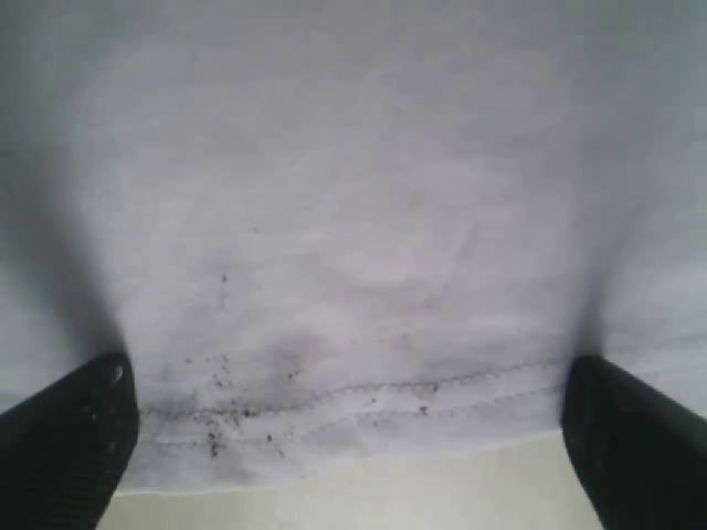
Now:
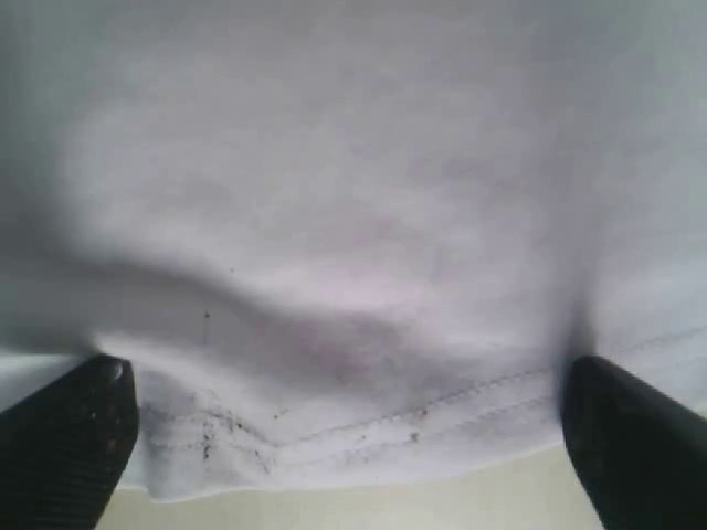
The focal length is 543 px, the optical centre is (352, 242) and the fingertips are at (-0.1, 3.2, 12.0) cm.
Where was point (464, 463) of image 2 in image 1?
[473, 442]
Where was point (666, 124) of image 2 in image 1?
out of view
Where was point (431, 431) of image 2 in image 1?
[441, 407]
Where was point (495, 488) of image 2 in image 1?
[501, 468]
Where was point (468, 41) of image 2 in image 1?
out of view
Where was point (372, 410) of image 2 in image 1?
[384, 376]
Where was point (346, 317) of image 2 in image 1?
[365, 288]
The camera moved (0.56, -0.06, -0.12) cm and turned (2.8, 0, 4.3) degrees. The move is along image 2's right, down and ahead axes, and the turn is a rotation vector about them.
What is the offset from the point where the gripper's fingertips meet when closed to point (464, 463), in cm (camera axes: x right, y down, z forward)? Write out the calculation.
In image 1: (473, 442)
Lens distortion: small
With the camera's turn undone = (473, 442) rotated by (-2.8, 0, -4.3) degrees = (491, 463)
Parallax in x = 491 - 464 = 27 px
Pixels from centre = 491 - 352 = 139 px
Depth = (focal length × move right - pixels from centre × move ahead) / parallax = (543 × 0.56 - 139 × (-0.12)) / 27 = (304.08 - (-16.68)) / 27 = 320.76 / 27 = 11.9 cm
Right of the camera = (x - centre x) × depth / focal length = (464 - 352) × 11.9 / 543 = 2.5 cm
Down from the camera = (y - centre y) × depth / focal length = (463 - 242) × 11.9 / 543 = 4.8 cm
Offset = (right, down, depth) - fingertips = (2.5, 4.8, 11.9) - (-0.1, 3.2, 12.0) = (2.6, 1.6, -0.1) cm
Between the fingers? maybe
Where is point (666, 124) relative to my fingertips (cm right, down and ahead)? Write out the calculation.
In image 1: out of view, so can't triangulate
Depth ≈ 11.1 cm
Right of the camera = (x - centre x) × depth / focal length = (666 - 352) × 11.1 / 543 = 6.4 cm
Down from the camera = (y - centre y) × depth / focal length = (124 - 242) × 11.1 / 543 = -2.4 cm
Offset = (right, down, depth) - fingertips = (6.4, -2.4, 11.1) - (-0.1, 3.2, 12.0) = (6.5, -5.6, -0.9) cm
Between the fingers? no
